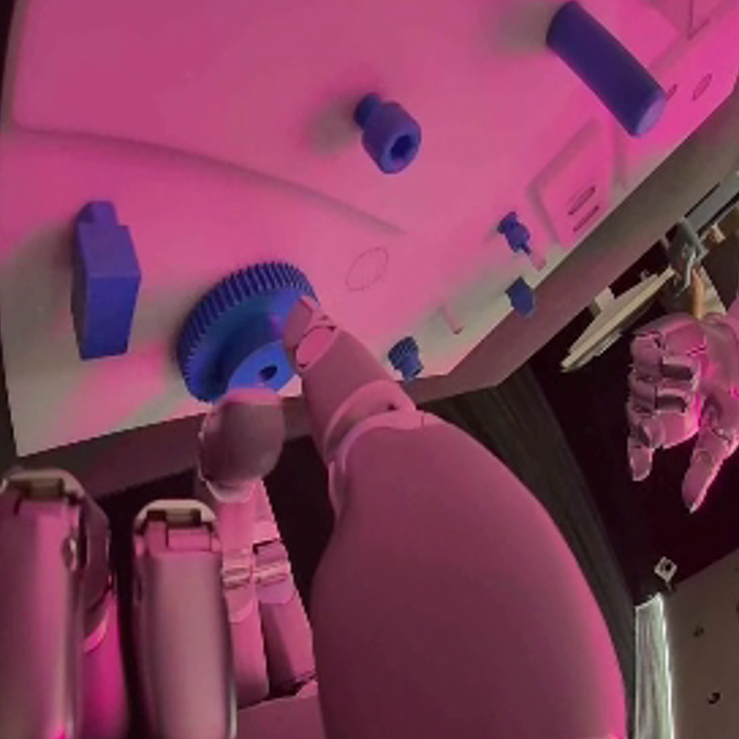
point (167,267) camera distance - 0.10 m
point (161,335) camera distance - 0.12 m
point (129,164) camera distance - 0.07 m
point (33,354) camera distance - 0.09 m
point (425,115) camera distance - 0.11 m
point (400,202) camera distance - 0.13 m
